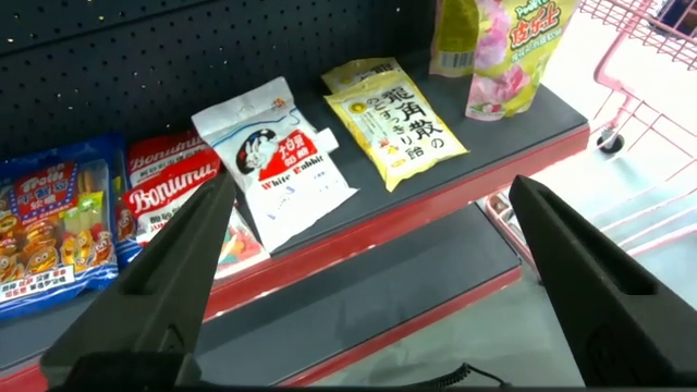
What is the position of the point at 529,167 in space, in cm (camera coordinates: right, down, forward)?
(27.1, -5.6, 53.7)

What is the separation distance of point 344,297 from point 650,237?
0.863 metres

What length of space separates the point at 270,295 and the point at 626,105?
1091 mm

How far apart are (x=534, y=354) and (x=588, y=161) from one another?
2.141ft

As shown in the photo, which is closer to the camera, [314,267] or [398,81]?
[314,267]

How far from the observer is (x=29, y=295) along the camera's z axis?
38.8cm

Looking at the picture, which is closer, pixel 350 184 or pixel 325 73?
pixel 350 184

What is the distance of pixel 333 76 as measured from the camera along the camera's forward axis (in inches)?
23.50

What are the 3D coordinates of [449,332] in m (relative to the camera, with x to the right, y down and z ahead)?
(0.240, 0.307, 0.859)

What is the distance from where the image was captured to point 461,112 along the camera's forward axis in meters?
0.563

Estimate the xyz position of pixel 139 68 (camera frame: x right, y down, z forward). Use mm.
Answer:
(-284, -185, 483)

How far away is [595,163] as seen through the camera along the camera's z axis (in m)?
1.123

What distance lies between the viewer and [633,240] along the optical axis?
97.9cm

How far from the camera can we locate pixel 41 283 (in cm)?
39.3

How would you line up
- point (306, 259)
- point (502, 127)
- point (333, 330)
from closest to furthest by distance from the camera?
point (306, 259), point (502, 127), point (333, 330)

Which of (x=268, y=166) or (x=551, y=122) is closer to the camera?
(x=268, y=166)

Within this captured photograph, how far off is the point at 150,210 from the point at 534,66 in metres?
0.544

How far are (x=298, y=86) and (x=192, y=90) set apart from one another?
16.8 centimetres

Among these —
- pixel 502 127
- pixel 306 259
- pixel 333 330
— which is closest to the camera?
pixel 306 259

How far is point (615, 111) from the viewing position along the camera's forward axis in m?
1.040

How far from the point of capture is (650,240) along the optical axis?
38.59 inches

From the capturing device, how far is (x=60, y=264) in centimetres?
40.5

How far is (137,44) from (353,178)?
331 mm
